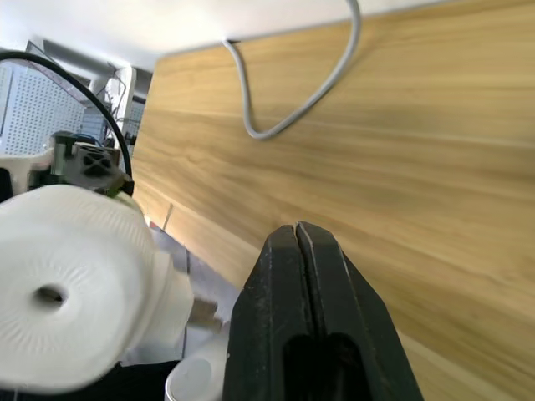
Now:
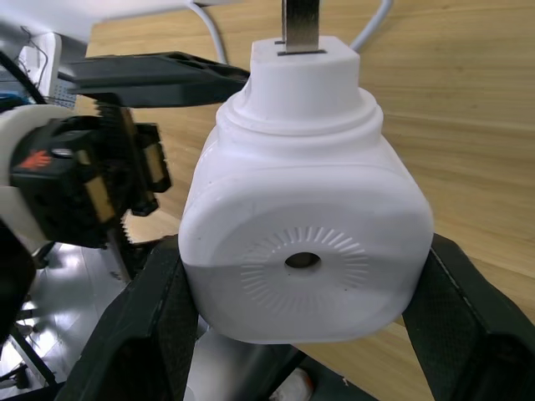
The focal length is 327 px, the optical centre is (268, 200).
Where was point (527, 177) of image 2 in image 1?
[458, 180]
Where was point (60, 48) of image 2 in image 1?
[135, 79]
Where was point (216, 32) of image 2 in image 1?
[240, 64]
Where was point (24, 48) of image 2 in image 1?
[110, 79]
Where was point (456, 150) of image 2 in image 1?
[408, 158]
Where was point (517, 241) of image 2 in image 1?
[449, 235]
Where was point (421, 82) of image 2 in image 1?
[385, 101]
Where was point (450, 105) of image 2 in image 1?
[405, 120]
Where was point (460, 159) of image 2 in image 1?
[410, 165]
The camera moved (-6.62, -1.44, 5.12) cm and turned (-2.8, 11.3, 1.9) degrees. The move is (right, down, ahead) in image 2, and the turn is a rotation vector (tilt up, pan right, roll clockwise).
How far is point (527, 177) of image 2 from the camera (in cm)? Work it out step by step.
Same point in image 1: (458, 180)
Lens distortion: small
With the camera's turn undone = (458, 180) rotated by (2.8, -11.3, -1.9) degrees = (379, 162)
Disparity in x = 379 − 527 = -148 px
Pixels from centre = 379 − 268 = 111 px
Depth = (focal length × move right − pixels from centre × move ahead) ÷ disparity = (327 × (-6.62) − 111 × 5.12) ÷ (-148) = (-2164.74 − 568.32) ÷ (-148) = -2733.06 ÷ (-148) = 18.5 cm
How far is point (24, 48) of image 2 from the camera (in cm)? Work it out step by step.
Same point in image 1: (110, 79)
Lens distortion: too large to triangulate
Estimated depth ≈ 75.3 cm
